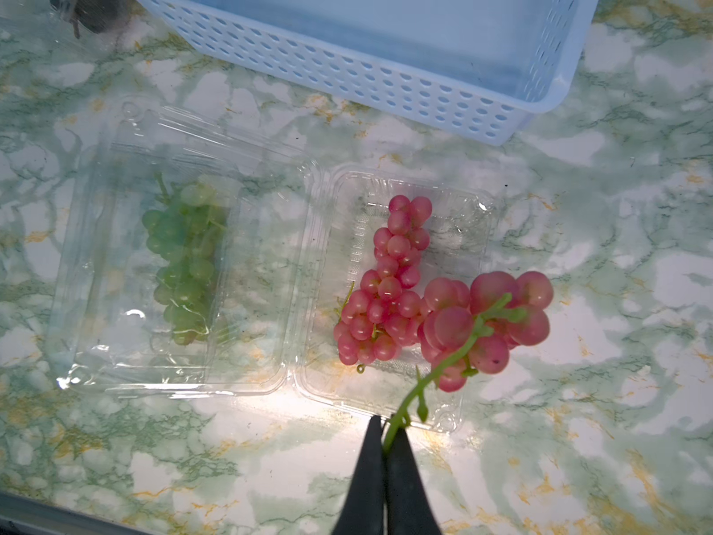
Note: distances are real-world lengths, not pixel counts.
Point 256,377 lies at a distance from point 32,340 of about 24 cm.
Relative to the camera, point 33,471 sits at a depth of 32 cm.
Looking at point 571,170 and point 235,425, what sits nearer the lens is point 571,170.
The distance from the camera to point 256,377 is 29 cm.
Point 305,291 lies at roughly 29 cm from the camera.
Going straight from point 305,291 to point 33,471 covers 32 cm.
